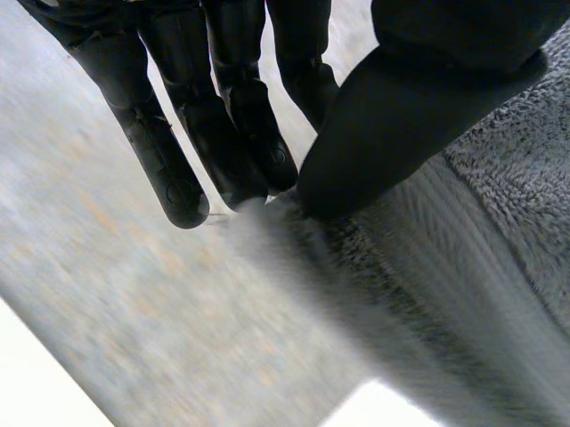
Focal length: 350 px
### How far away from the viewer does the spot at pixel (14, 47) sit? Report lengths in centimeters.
Looks like 64.7 centimeters.

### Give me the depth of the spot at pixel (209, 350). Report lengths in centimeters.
67.3 centimeters from the camera.

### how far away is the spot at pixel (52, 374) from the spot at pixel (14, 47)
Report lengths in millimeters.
Somewhere around 606 millimeters.

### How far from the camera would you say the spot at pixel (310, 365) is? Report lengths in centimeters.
70.1 centimeters from the camera.

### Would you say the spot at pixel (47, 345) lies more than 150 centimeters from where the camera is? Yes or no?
No.

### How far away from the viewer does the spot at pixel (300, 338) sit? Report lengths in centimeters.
The camera is 70.3 centimeters from the spot at pixel (300, 338).

